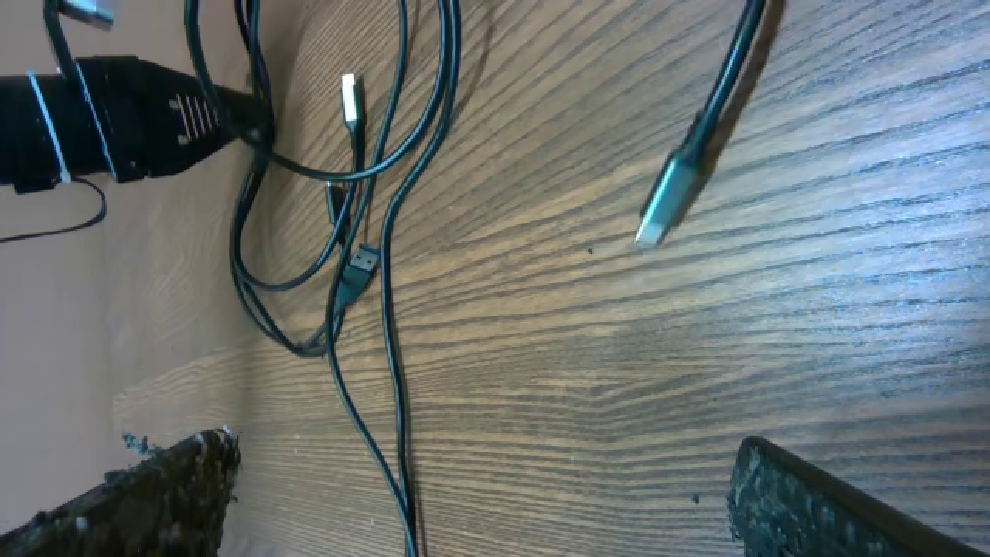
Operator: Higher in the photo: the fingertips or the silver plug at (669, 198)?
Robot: In the photo, the silver plug at (669, 198) appears higher than the fingertips.
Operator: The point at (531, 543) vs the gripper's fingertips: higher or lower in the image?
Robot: The point at (531, 543) is lower in the image.
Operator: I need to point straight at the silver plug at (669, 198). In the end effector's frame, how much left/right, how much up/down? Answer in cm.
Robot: You'd move 5.6 cm right and 2.7 cm up.
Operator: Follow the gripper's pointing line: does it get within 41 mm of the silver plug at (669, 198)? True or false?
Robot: false
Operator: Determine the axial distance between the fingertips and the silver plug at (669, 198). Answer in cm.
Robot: About 8.3 cm along the axis.
